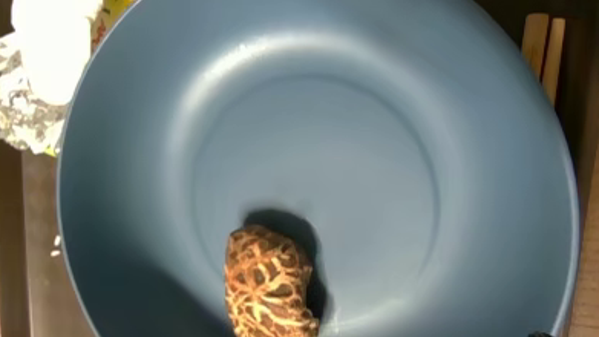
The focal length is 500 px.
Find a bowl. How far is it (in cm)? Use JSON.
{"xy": [310, 100], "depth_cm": 21.9}
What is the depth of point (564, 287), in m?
0.149
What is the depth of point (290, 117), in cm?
22.4
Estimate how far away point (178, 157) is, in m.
0.244
